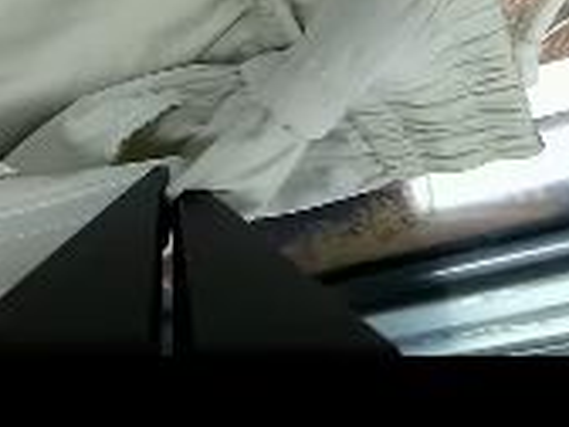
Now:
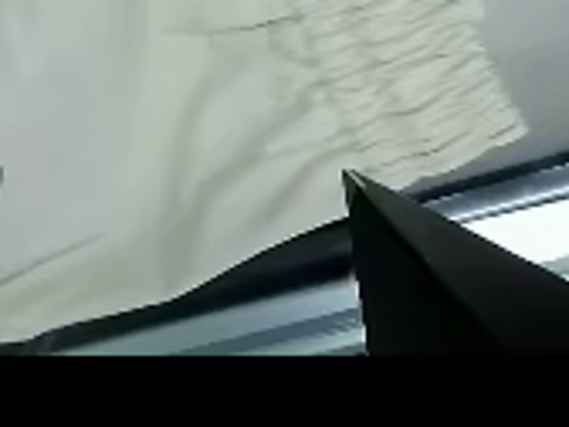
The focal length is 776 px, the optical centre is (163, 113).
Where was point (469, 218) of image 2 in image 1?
[524, 253]
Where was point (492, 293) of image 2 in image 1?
on the gripper
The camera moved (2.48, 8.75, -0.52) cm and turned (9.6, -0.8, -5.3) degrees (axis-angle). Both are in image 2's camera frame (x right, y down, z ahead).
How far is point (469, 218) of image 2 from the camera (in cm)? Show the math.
Match in image 1: (524, 253)
Lens distortion: small
With the camera's turn undone = (524, 253) rotated by (-9.6, 0.8, 5.3) degrees = (534, 430)
Parallax in y = 430 − 218 = 212 px
Pixels from centre = 430 − 113 = 317 px
Depth = (focal length × move down − pixels from centre × move ahead) ÷ parallax = (776 × 8.75 − 317 × (-0.52)) ÷ 212 = (6790 − (-164.84)) ÷ 212 = 6954.84 ÷ 212 = 32.8 cm
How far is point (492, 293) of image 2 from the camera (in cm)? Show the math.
Match in image 1: it moves with the camera, so can't triangulate
Depth by eye ≈ 7.9 cm
